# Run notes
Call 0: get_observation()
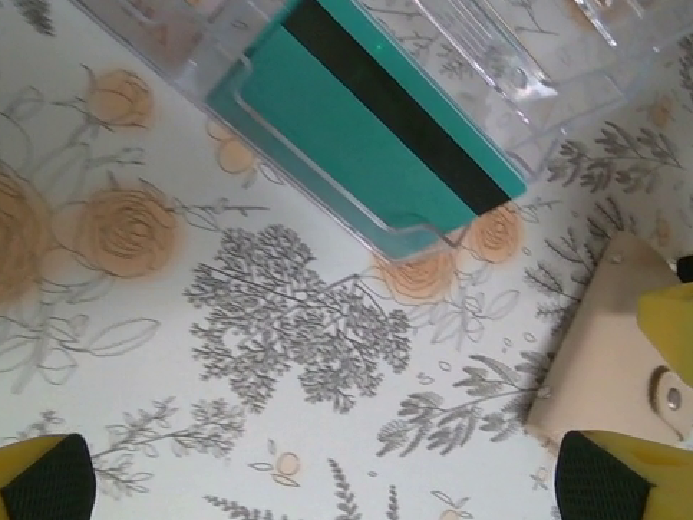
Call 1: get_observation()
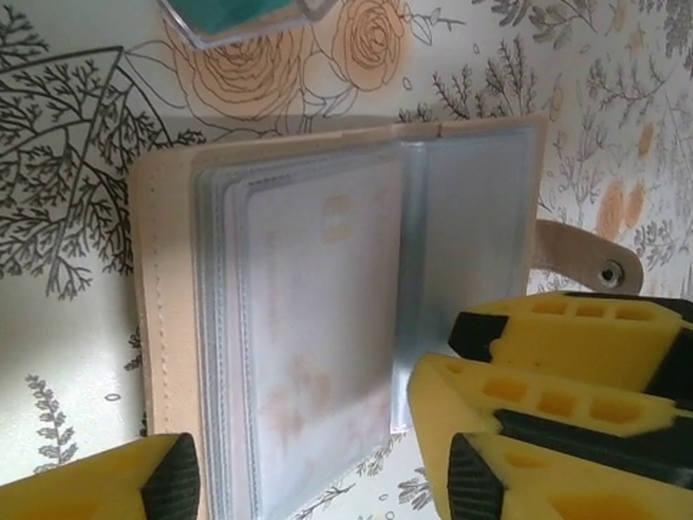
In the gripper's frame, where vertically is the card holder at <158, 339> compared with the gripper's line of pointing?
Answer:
Up by 0.8cm
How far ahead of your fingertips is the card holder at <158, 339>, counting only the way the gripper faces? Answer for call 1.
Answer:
2.3cm
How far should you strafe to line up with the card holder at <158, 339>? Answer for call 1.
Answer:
Left by 3.3cm
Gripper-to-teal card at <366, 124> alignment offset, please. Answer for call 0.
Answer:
Right by 1.4cm and up by 3.4cm
